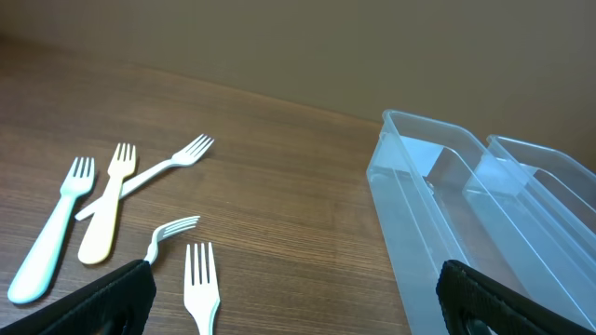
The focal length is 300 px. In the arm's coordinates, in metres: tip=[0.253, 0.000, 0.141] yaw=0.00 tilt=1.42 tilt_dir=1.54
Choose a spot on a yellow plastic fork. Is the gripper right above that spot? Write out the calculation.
Yellow plastic fork: at (105, 214)
Going straight down, the gripper lands: below the picture
Error right in the picture ≈ -0.145 m
Error up in the picture ≈ 0.142 m
Picture right, in the arm's axes = (cos(yaw), sin(yaw)) = (cos(0.00), sin(0.00)) = (1.000, 0.000)
Picture up, in the arm's axes = (-sin(yaw), cos(yaw)) = (0.000, 1.000)
Move = error right × picture right + error up × picture up = -0.145 × (1.000, 0.000) + 0.142 × (0.000, 1.000) = (-0.145, 0.142) m
Target = tip + move = (0.253, 0.000) + (-0.145, 0.142) = (0.108, 0.142) m
Length of the move = √((-0.145)² + 0.142²) = 0.203 m
Lined up (within 0.02 m)? 0.203 ≥ 0.02, so no
